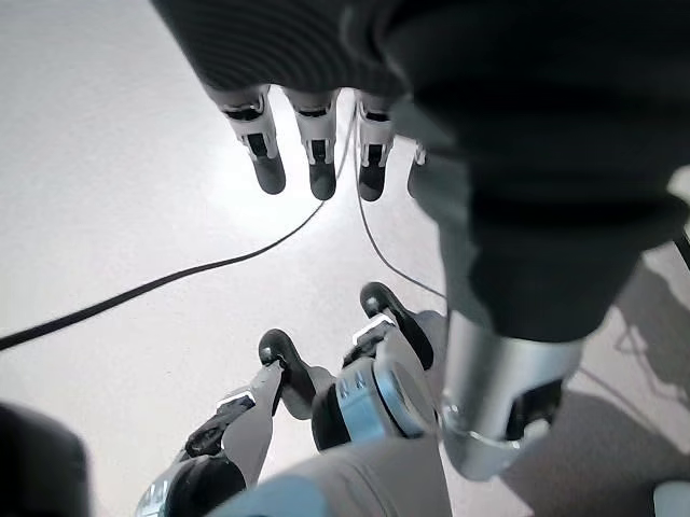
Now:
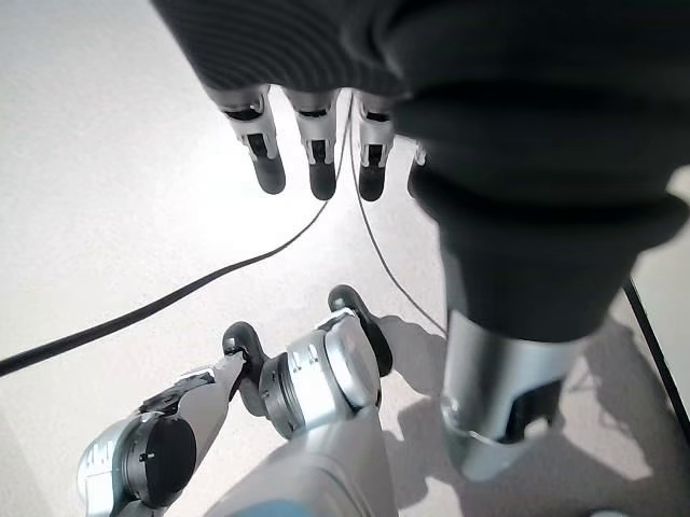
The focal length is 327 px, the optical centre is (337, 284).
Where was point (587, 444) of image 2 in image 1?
[645, 416]
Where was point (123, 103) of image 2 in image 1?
[126, 120]
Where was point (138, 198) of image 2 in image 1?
[155, 216]
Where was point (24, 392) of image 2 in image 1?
[75, 417]
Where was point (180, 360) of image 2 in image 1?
[219, 371]
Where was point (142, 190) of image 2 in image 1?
[158, 207]
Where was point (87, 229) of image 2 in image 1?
[111, 253]
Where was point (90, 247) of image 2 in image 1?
[116, 270]
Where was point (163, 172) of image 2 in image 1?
[176, 187]
